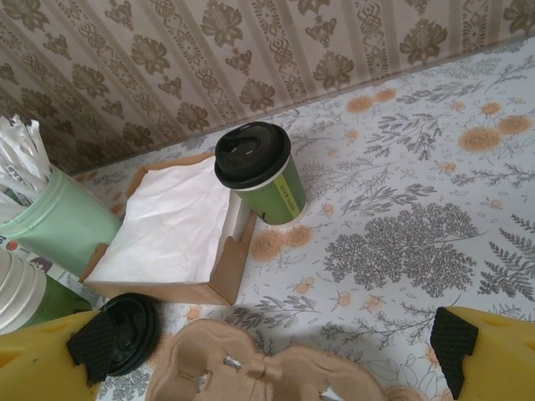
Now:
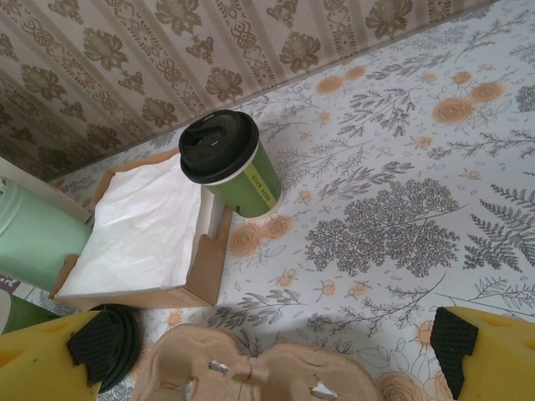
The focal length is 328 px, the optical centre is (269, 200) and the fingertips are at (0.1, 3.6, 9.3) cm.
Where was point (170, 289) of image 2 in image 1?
[194, 285]
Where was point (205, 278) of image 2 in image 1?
[226, 278]
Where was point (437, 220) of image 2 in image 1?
[455, 244]
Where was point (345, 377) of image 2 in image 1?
[355, 384]
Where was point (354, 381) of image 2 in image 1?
[364, 389]
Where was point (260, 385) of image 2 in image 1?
[273, 383]
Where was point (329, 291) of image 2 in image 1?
[345, 302]
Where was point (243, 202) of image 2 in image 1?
[269, 210]
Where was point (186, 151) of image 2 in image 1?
[222, 157]
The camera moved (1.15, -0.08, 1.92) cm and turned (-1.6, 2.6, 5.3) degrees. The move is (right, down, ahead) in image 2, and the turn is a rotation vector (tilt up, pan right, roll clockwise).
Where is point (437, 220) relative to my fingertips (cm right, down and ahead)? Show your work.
Match in image 1: (455, 244)
Lens distortion: small
With the camera's turn undone = (455, 244) rotated by (1.6, -2.6, -5.3) degrees = (438, 218)
Parallax in y = 218 - 220 = -2 px, too small to triangulate
Depth ≈ 31.0 cm
Right of the camera = (x - centre x) * depth / focal length = (437 - 269) * 31.0 / 328 = 15.9 cm
Down from the camera = (y - centre y) * depth / focal length = (220 - 200) * 31.0 / 328 = 1.9 cm
Offset = (right, down, depth) - fingertips = (15.9, 1.9, 31.0) - (0.1, 3.6, 9.3) = (15.8, -1.7, 21.7) cm
Between the fingers? no
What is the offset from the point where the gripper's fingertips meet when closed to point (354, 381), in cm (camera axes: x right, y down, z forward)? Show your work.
Match in image 1: (364, 389)
Lens distortion: small
With the camera's turn undone = (364, 389) rotated by (1.6, -2.6, -5.3) degrees = (363, 366)
Parallax in y = 366 - 381 = -15 px
Pixels from centre = 366 - 200 = 166 px
Depth = (focal length * move down - pixels from centre * move ahead) / parallax = (328 * (-0.08) - 166 * 1.92) / (-15) = (-26.24 - 318.72) / (-15) = -344.96 / (-15) = 23.0 cm
Right of the camera ≈ 6.0 cm
Down from the camera ≈ 12.9 cm
Offset = (right, down, depth) - fingertips = (6.0, 12.9, 23.0) - (0.1, 3.6, 9.3) = (5.9, 9.3, 13.7) cm
Between the fingers? no
